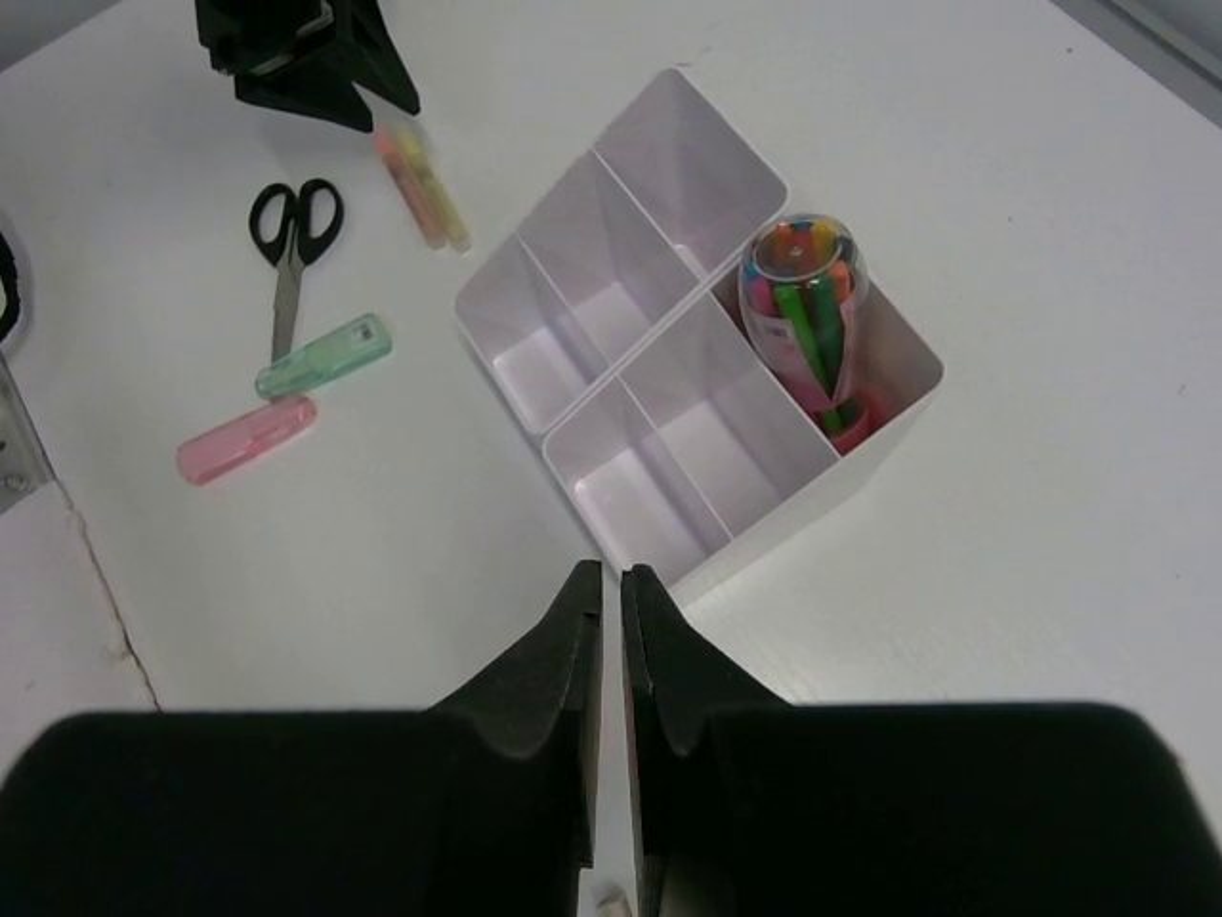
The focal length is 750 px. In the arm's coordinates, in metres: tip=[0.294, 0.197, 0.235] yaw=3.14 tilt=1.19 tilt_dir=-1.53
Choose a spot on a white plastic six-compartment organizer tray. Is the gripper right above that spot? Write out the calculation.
White plastic six-compartment organizer tray: pixel (600, 319)
Spot straight below the gripper: (676, 669)
Offset right in the image ≈ -0.038 m
Offset up in the image ≈ 0.204 m
Image right, in the arm's axes = (cos(yaw), sin(yaw)) = (cos(3.14), sin(3.14)) = (-1.000, 0.002)
Image up, in the arm's axes = (-sin(yaw), cos(yaw)) = (-0.002, -1.000)
Move = offset right × image right + offset up × image up = -0.038 × (-1.000, 0.002) + 0.204 × (-0.002, -1.000) = (0.038, -0.204) m
Goal = tip + move = (0.294, 0.197) + (0.038, -0.204) = (0.332, -0.007) m
Length of the move = √(0.038² + (-0.204)²) = 0.208 m
Lined up (within 0.02 m)? 0.208 ≥ 0.02, so no
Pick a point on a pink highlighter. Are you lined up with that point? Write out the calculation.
Pink highlighter: pixel (239, 440)
Spot straight below the gripper: (676, 669)
Offset right in the image ≈ -0.255 m
Offset up in the image ≈ 0.137 m
Image right, in the arm's axes = (cos(yaw), sin(yaw)) = (cos(3.14), sin(3.14)) = (-1.000, 0.002)
Image up, in the arm's axes = (-sin(yaw), cos(yaw)) = (-0.002, -1.000)
Move = offset right × image right + offset up × image up = -0.255 × (-1.000, 0.002) + 0.137 × (-0.002, -1.000) = (0.255, -0.138) m
Goal = tip + move = (0.294, 0.197) + (0.255, -0.138) = (0.549, 0.059) m
Length of the move = √(0.255² + (-0.138)²) = 0.290 m
Lined up (within 0.02 m)? 0.290 ≥ 0.02, so no
